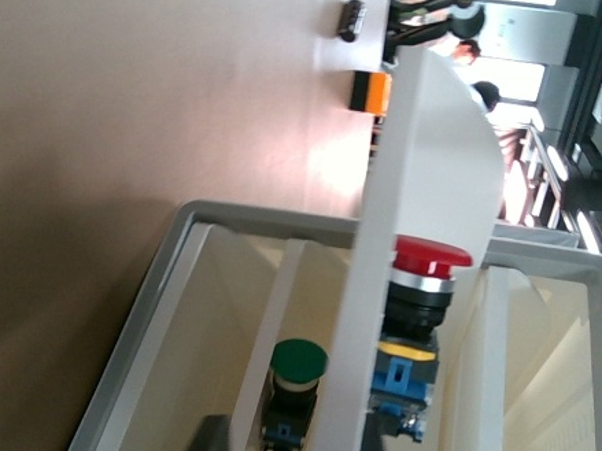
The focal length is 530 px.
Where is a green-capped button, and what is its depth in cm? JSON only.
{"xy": [299, 361], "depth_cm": 33.5}
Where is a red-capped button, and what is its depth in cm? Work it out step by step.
Position in the image: (421, 257)
Edges: (429, 275), (436, 242)
Size in the image = √((436 - 429)² + (275 - 242)²) = 34 px
Actual size ≈ 1.4 cm
Distance from the camera = focal length · actual size / size in the image = 530 · 1.4 / 34 = 21.8 cm
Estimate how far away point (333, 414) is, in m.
0.140
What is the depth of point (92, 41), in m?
0.248
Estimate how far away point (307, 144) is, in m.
0.740
